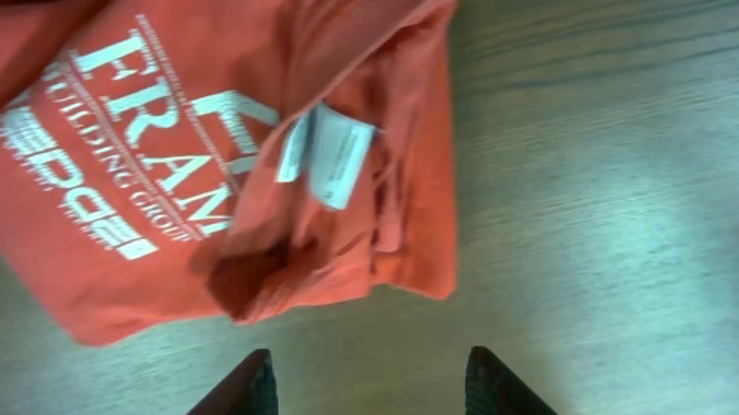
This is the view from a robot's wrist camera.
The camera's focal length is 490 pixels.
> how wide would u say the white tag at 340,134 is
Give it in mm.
approximately 19 mm
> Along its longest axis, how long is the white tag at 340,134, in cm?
approximately 3.3 cm
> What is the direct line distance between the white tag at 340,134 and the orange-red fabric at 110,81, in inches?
approximately 3.3 in
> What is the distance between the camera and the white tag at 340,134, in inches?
approximately 6.9 in
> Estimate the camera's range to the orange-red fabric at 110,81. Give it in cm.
approximately 17.1 cm
